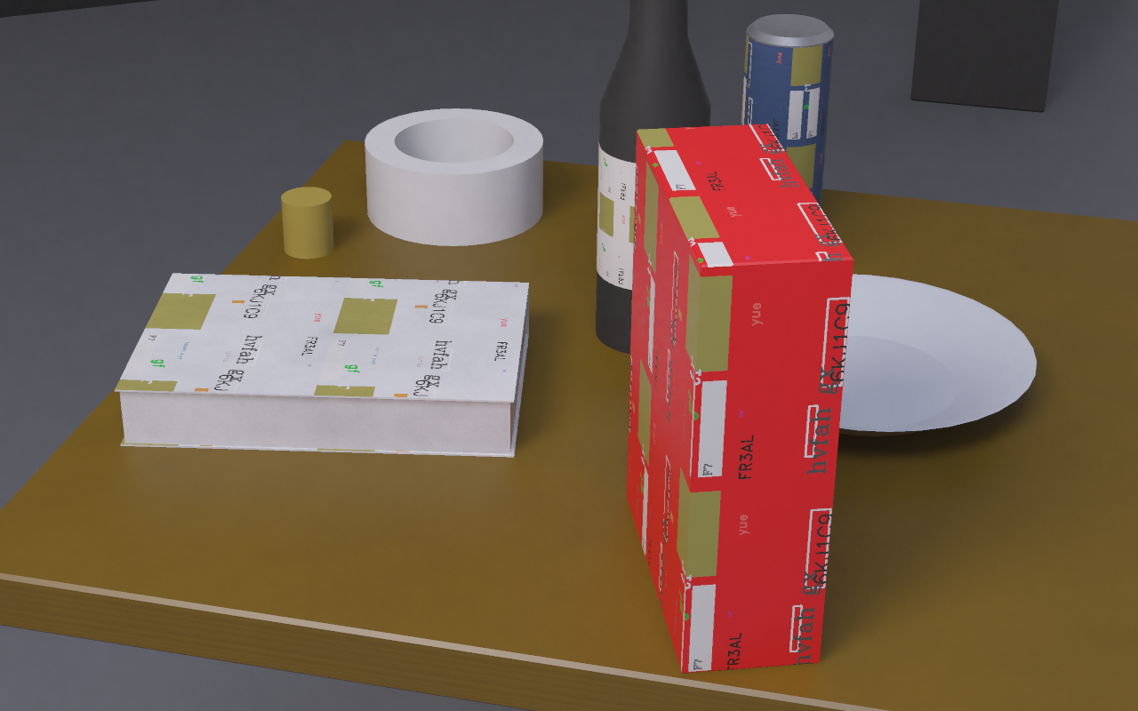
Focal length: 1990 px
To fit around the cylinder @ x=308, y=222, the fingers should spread 30 mm.
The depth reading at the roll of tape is 1223 mm.
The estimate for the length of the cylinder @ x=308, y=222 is 44 mm.
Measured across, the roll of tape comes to 111 mm.
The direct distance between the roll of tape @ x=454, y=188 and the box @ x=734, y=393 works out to 466 mm.
